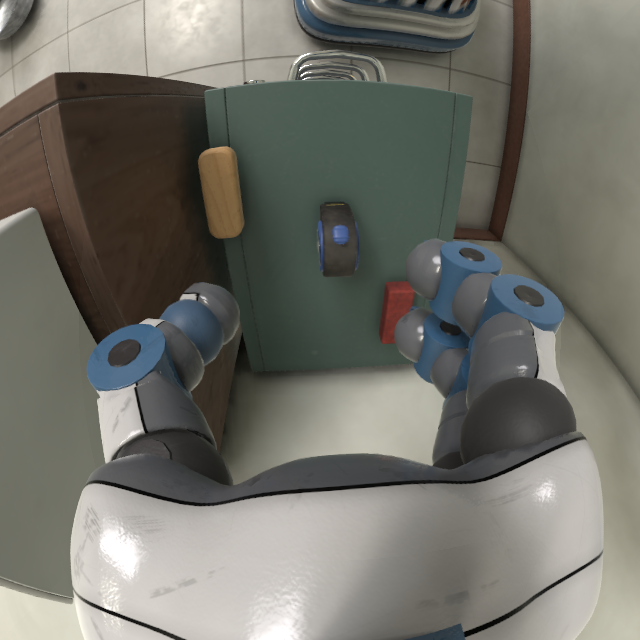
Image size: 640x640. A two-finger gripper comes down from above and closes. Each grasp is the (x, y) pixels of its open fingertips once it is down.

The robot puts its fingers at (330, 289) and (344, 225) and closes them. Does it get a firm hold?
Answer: No

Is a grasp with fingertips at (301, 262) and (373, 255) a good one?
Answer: Yes

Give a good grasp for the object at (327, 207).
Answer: [[307, 241], [366, 240]]

